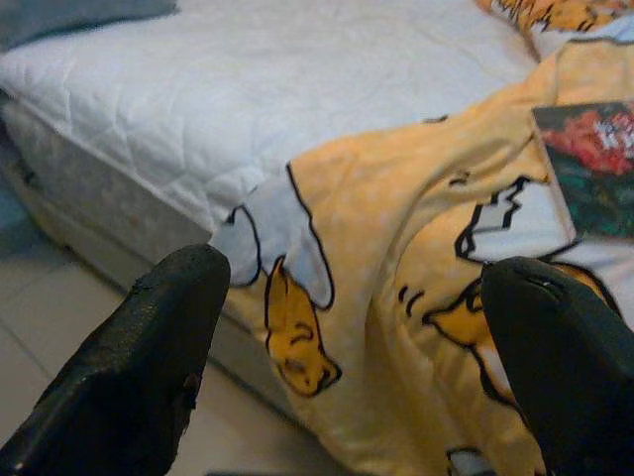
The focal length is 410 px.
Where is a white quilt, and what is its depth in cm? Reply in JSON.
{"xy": [196, 99], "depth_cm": 63.5}
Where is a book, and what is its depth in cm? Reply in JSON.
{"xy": [586, 139], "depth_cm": 39.9}
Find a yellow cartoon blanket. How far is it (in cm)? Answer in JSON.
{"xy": [358, 252], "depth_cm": 39.4}
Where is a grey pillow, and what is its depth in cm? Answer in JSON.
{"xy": [27, 20], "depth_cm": 85.8}
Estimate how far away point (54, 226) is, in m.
1.134
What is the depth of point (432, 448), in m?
0.443
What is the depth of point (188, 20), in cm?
97.5
